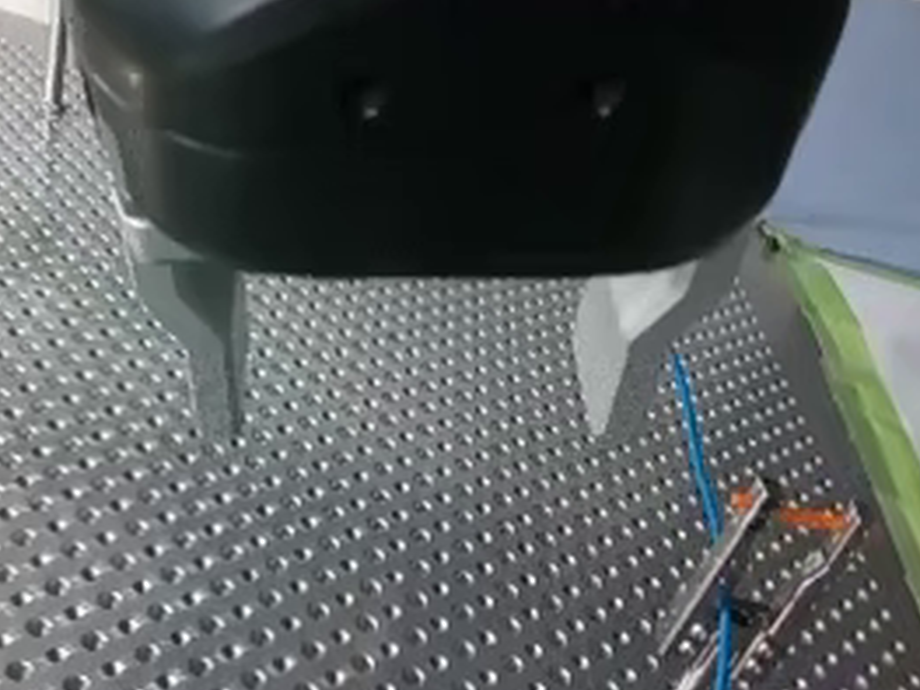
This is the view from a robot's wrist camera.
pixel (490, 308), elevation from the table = 0.0 inches
